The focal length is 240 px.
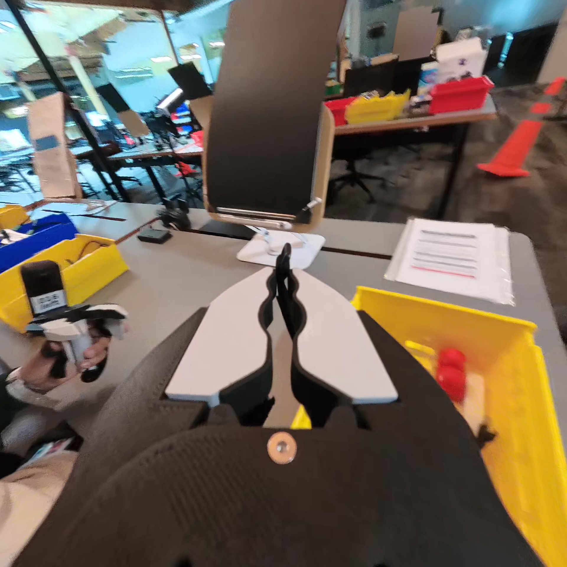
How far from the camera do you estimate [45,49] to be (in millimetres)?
4500

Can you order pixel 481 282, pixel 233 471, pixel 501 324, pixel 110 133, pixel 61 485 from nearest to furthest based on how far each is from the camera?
1. pixel 233 471
2. pixel 501 324
3. pixel 61 485
4. pixel 481 282
5. pixel 110 133

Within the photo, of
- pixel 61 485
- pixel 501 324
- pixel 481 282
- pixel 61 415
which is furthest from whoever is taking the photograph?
pixel 481 282

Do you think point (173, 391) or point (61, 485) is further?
point (61, 485)

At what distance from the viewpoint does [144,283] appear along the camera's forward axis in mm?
682

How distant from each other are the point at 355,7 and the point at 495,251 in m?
7.04

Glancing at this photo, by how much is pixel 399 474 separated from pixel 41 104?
1.80 m

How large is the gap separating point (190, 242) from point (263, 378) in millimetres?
833

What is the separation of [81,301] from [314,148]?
0.71m

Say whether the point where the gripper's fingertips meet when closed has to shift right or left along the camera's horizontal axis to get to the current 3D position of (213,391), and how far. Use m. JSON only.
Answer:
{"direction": "left", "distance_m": 0.019}

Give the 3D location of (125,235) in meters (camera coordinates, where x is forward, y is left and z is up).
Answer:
(0.955, 0.636, 0.194)

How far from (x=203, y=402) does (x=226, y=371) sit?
1.0cm

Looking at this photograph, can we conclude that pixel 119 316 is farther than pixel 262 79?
No

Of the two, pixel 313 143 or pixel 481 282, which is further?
pixel 481 282

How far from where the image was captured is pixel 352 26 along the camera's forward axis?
4.88 m

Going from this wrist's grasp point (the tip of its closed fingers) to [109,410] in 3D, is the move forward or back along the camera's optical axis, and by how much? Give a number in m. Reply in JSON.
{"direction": "back", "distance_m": 0.085}

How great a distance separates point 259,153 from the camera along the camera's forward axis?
1.628 feet

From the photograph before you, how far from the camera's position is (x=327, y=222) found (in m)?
0.77

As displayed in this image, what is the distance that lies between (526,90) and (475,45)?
5444 mm

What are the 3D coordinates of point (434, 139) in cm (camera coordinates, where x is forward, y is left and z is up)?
(145.1, -92.0, 87.8)

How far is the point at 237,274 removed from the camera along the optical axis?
2.097 feet

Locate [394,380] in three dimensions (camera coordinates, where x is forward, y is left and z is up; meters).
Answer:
(0.070, -0.032, -0.028)

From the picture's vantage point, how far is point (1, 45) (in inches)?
162.27

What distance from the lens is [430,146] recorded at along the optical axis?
10.897 feet

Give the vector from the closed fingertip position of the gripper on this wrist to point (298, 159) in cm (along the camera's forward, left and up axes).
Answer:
(30.8, -2.9, 22.8)

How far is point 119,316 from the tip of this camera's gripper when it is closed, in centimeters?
32.6

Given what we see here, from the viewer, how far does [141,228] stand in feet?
3.10
